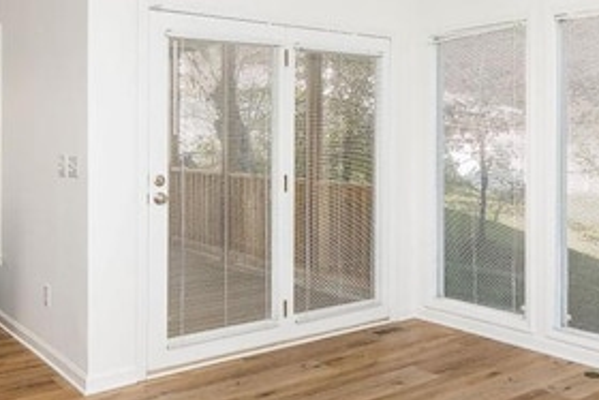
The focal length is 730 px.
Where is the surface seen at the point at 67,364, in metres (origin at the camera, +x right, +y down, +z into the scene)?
(-1.19, 0.85, 4.05)

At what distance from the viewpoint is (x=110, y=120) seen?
12.5 feet

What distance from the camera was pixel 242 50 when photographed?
4220 mm

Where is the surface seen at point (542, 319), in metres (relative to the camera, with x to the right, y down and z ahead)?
(1.42, 0.70, 4.22)

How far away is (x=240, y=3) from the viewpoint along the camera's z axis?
4159mm

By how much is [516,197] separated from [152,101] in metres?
2.19

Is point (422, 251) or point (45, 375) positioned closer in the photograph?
point (45, 375)

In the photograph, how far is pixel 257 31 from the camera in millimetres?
4242

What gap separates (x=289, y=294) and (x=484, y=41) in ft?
6.55

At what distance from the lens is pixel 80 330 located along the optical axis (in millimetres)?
3906

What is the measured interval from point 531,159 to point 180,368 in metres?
2.29

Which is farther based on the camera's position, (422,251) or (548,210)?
(422,251)

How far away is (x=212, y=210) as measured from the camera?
13.7ft

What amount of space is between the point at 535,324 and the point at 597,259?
1.86 feet

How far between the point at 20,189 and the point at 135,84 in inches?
49.9

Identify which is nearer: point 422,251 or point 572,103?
point 572,103

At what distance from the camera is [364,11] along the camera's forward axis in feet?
15.4

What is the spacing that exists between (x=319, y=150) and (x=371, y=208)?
581 millimetres

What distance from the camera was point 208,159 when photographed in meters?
4.14

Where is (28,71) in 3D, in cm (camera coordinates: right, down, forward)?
(-157, -77, 446)

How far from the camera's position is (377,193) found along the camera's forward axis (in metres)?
4.89
